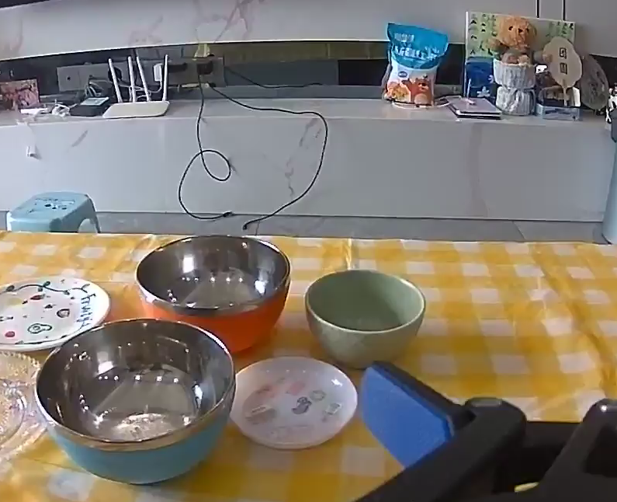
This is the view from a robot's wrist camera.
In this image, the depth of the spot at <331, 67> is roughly 1.78 metres.
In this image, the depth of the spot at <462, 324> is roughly 0.52 metres.
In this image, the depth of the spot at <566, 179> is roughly 1.63 metres.
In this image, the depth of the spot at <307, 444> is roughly 0.38 metres.
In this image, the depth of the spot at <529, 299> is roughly 0.55 metres.
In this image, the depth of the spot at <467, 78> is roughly 1.74 metres.
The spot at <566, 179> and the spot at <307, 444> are 1.52 metres apart.
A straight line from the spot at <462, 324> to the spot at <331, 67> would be 1.41 metres long.
